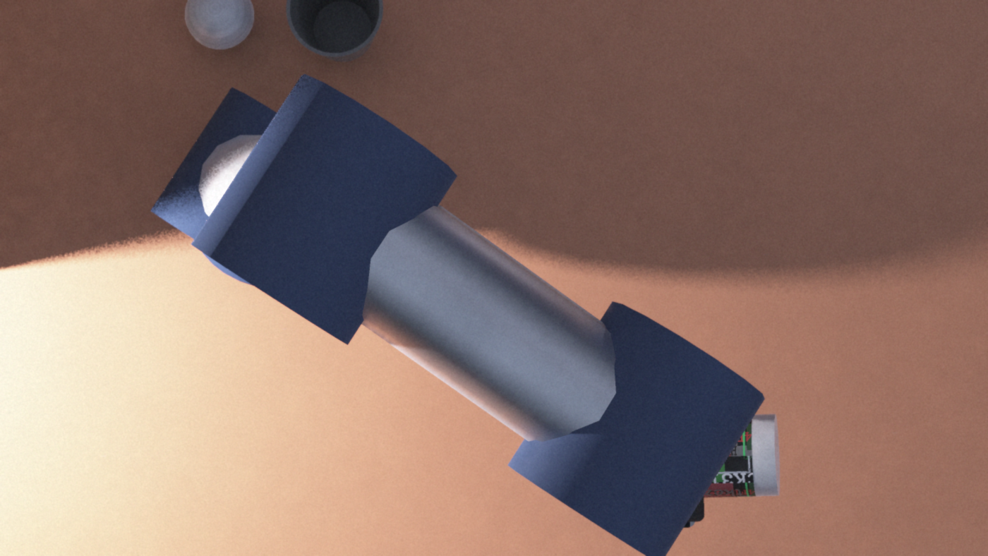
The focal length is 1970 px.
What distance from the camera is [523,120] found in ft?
5.398

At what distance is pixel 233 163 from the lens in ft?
4.065

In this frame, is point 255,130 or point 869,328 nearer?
point 255,130

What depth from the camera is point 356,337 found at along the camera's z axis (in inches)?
64.29

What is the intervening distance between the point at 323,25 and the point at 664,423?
70.1 centimetres

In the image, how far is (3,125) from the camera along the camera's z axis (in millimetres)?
1643

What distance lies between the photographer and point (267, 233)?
39.98 inches

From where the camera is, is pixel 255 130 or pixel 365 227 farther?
pixel 255 130

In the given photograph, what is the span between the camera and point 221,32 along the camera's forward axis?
1599 mm

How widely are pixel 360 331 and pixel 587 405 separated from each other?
599 mm

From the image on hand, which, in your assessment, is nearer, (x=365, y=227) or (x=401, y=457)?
(x=365, y=227)

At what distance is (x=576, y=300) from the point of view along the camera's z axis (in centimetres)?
163.6

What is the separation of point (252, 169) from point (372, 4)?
1.927 feet

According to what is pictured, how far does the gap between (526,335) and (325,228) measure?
12.3 cm

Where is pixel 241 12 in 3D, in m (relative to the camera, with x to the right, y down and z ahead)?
(-0.206, -0.217, 1.602)

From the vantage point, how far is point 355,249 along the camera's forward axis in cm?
102.4

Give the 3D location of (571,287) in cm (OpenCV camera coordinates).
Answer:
(6.4, 0.8, 163.6)
